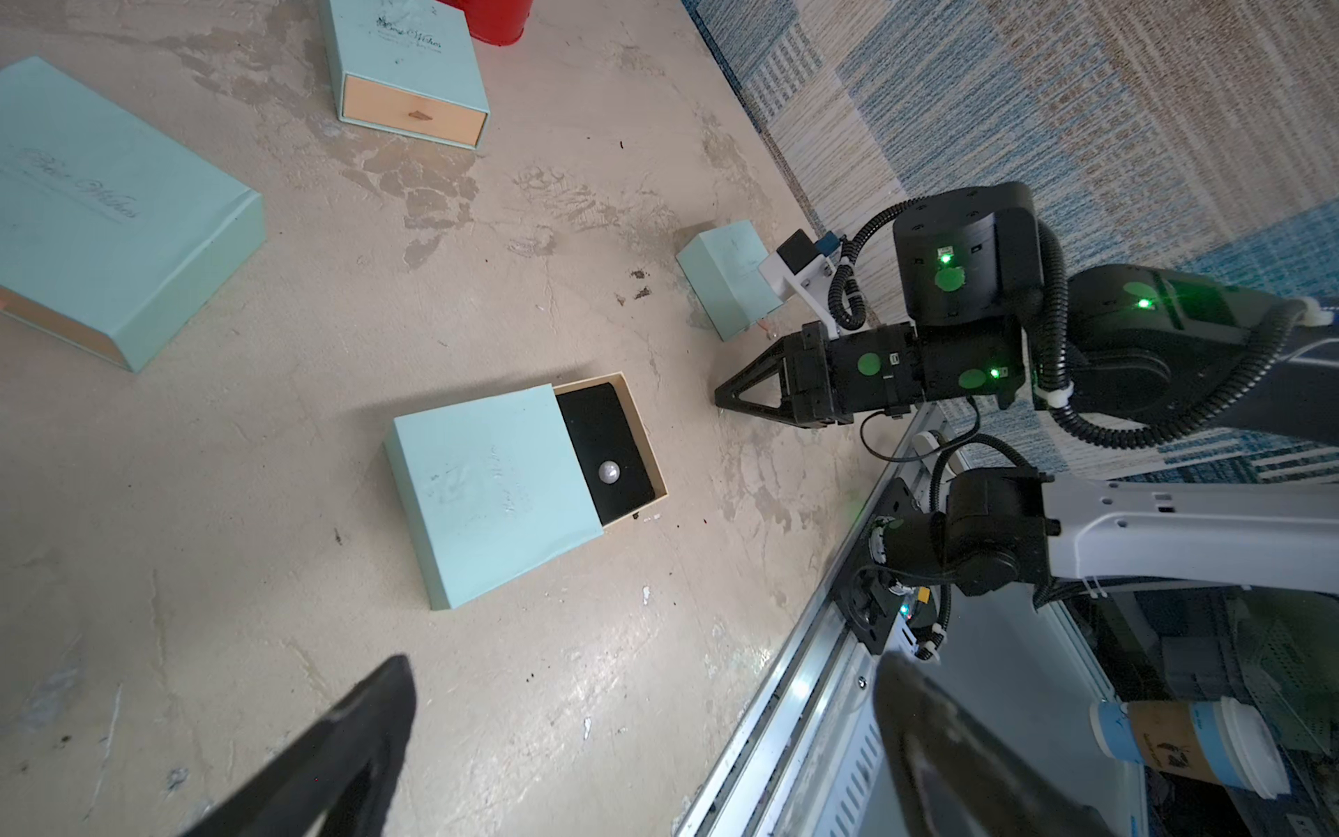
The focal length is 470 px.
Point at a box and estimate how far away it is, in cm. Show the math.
Location: (406, 82)
Edge pixels: (330, 74), (479, 74)
Size in pixels = 479 - 330 = 149 px
Real size ≈ 9.3 cm
Depth = focal length × real size / size in pixels = 470 × 9.3 / 149 = 29.3 cm
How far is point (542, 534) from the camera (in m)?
0.248
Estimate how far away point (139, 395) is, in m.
0.206
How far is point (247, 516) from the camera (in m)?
0.211
